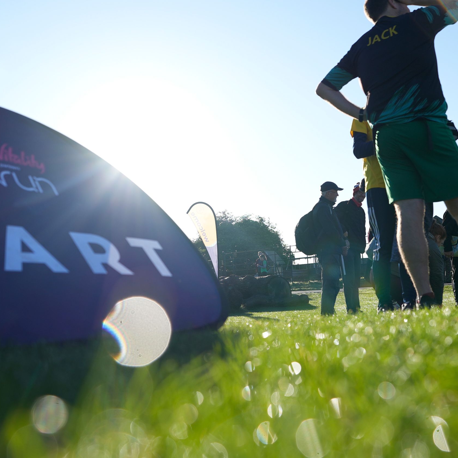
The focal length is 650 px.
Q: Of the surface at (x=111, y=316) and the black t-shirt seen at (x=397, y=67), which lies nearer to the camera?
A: surface at (x=111, y=316)
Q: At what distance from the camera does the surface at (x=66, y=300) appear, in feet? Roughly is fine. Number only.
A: 6
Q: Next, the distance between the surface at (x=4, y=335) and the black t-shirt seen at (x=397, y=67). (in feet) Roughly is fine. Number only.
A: 8
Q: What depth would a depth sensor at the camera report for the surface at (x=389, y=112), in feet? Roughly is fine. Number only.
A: 11
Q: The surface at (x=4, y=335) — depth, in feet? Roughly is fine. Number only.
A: 6
